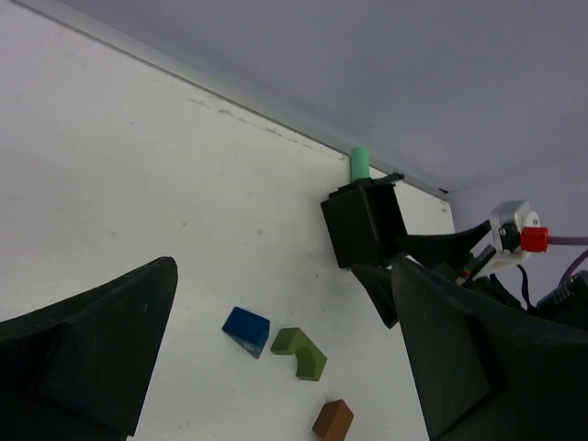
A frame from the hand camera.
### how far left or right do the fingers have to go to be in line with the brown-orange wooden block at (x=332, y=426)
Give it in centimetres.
4.5 to the right

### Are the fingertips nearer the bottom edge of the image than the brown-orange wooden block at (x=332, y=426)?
no

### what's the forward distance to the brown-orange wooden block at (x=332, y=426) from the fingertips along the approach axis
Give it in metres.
0.016

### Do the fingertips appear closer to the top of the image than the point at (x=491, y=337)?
yes

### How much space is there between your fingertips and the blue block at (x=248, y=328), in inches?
9.3

